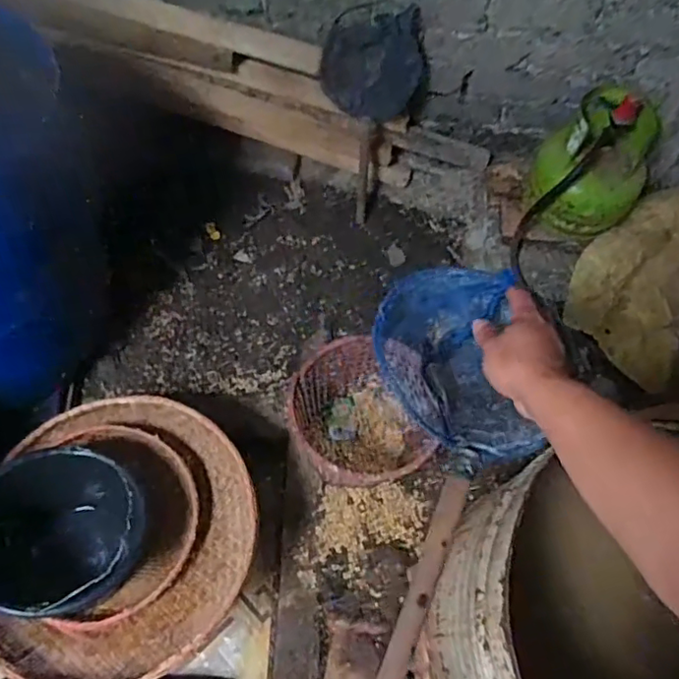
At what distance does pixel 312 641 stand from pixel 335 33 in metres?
1.344

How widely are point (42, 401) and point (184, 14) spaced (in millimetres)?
952

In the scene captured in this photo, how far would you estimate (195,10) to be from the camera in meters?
1.385

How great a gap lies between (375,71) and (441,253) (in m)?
0.491

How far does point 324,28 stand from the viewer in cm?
140.1

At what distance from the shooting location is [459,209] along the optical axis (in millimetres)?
1715

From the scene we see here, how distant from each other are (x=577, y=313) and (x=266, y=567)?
3.291ft

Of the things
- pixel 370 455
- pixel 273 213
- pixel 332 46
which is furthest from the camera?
pixel 273 213

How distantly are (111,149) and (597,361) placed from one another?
1.324 m

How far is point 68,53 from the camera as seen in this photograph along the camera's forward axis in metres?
1.369

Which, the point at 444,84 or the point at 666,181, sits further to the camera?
the point at 666,181

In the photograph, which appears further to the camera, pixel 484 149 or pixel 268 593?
pixel 484 149

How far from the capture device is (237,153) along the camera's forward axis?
160.5 centimetres

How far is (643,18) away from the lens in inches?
51.96

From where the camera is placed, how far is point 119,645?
994mm

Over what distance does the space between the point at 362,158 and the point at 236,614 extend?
1.169 m

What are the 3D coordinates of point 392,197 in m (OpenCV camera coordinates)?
(0.148, -0.399, 1.715)

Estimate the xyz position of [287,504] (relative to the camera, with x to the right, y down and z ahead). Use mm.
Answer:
(-115, 368, 1254)

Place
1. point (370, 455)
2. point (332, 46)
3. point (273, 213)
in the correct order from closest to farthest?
point (370, 455), point (332, 46), point (273, 213)

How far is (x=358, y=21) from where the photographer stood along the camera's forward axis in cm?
137.7

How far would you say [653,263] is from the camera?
5.112 feet

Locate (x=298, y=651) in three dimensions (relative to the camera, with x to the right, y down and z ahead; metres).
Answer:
(-0.084, 0.641, 1.130)

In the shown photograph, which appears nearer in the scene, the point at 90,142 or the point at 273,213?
the point at 90,142
